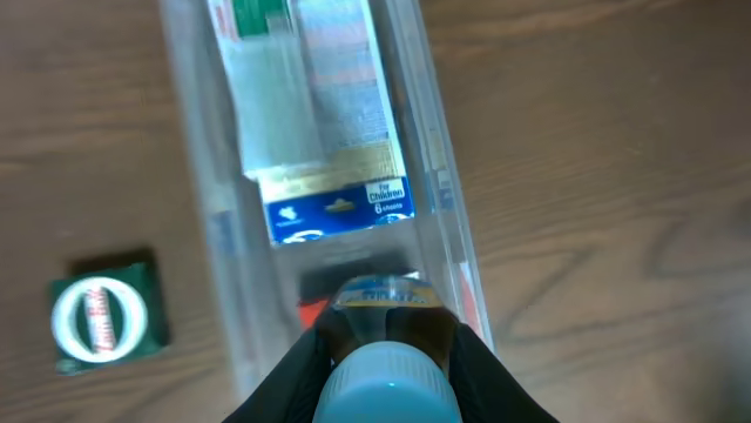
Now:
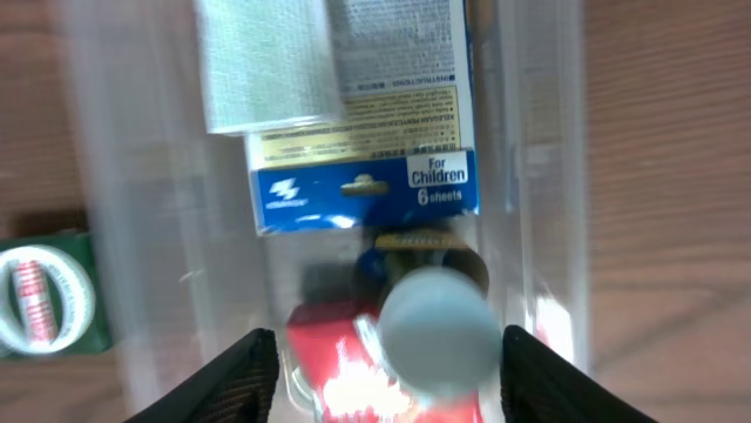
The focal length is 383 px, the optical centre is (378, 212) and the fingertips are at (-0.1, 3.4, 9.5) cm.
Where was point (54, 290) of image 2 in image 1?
[116, 309]
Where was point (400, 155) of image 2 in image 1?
[361, 184]
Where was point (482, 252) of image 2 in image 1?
[420, 241]
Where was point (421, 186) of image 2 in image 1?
[376, 201]
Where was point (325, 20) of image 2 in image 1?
[310, 103]
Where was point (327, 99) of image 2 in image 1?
[315, 151]
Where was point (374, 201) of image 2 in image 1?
[347, 215]
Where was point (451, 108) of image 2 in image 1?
[388, 153]
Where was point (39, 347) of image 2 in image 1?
[102, 356]
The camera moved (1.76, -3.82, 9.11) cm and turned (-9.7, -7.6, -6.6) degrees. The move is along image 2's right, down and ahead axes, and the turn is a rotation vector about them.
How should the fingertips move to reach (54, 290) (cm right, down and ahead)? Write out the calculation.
Same point in image 1: (116, 309)
Lens distortion: small
Without the rotation = (116, 309) rotated by (9.7, 7.6, 6.6) degrees = (184, 213)
Disparity in x = 184 - 54 = 130 px
Pixels from centre = 184 - 378 = -194 px
Depth = (focal length · move right - pixels from centre · move ahead) / disparity = (383 · 1.76 - (-194) · 9.11) / 130 = (674.08 - (-1767.34)) / 130 = 2441.42 / 130 = 18.8 cm
Right of the camera ≈ -16.2 cm
Down from the camera ≈ 3.9 cm
Offset = (right, down, depth) - fingertips = (-16.2, 3.9, 18.8) - (-0.1, 3.4, 9.5) = (-16.1, 0.5, 9.3) cm
Would closing now pinch that exact spot? no
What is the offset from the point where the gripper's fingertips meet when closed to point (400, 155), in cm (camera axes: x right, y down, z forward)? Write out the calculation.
Same point in image 1: (361, 184)
Lens distortion: small
Without the rotation = (361, 184) rotated by (9.7, 7.6, 6.6) degrees = (419, 118)
Disparity in y = 118 - 155 = -37 px
Pixels from centre = 118 - 212 = -94 px
Depth = (focal length · move down - pixels from centre · move ahead) / disparity = (383 · (-3.82) - (-94) · 9.11) / (-37) = (-1463.06 - (-856.34)) / (-37) = -606.72 / (-37) = 16.4 cm
Right of the camera = (x - centre x) · depth / focal length = (400 - 378) · 16.4 / 383 = 0.9 cm
Down from the camera = (y - centre y) · depth / focal length = (155 - 212) · 16.4 / 383 = -2.4 cm
Offset = (right, down, depth) - fingertips = (0.9, -2.4, 16.4) - (-0.1, 3.4, 9.5) = (1.0, -5.8, 6.9) cm
Would closing now pinch that exact spot? no
